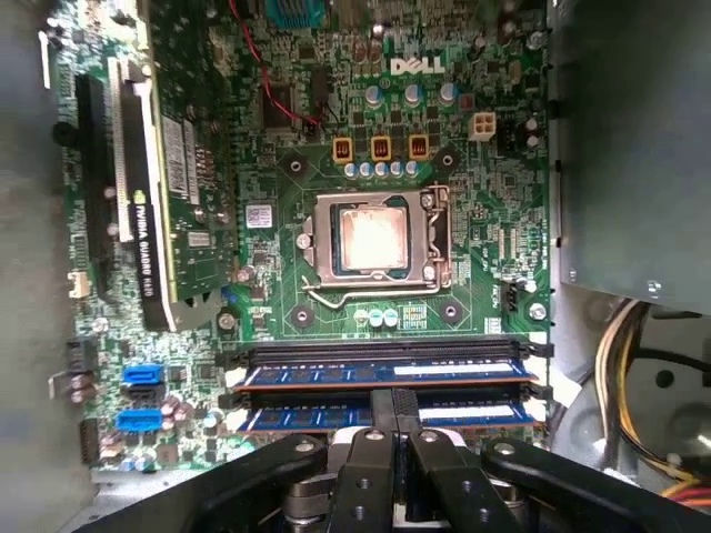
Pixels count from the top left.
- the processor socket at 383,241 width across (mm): 50
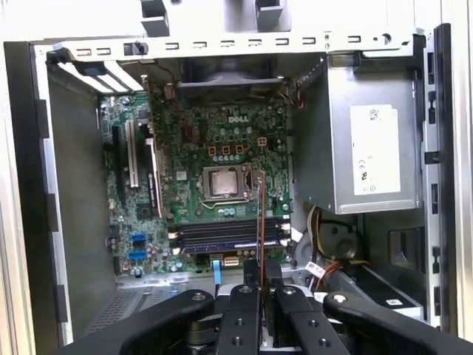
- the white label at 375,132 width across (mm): 43
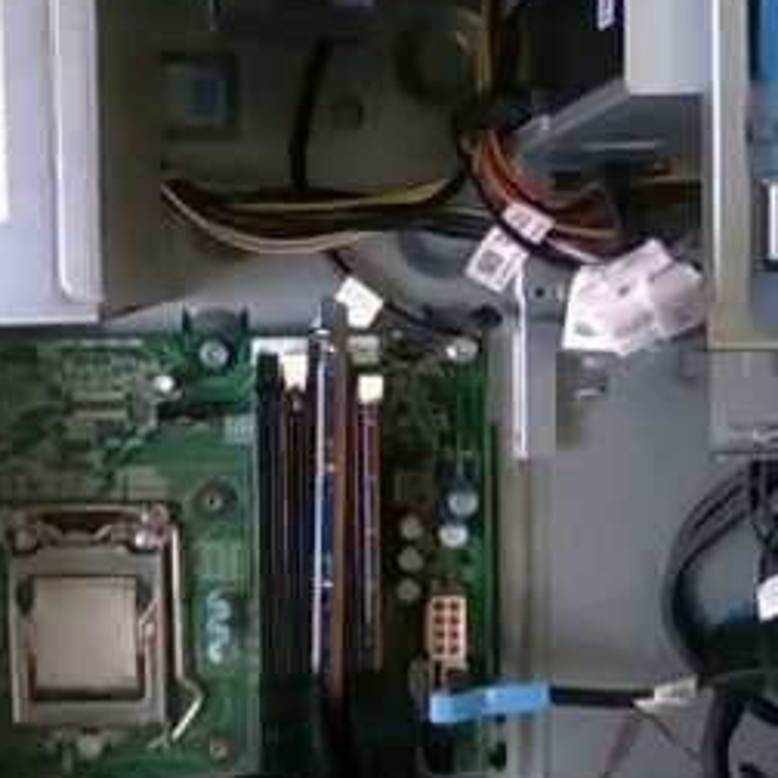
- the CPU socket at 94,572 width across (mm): 46
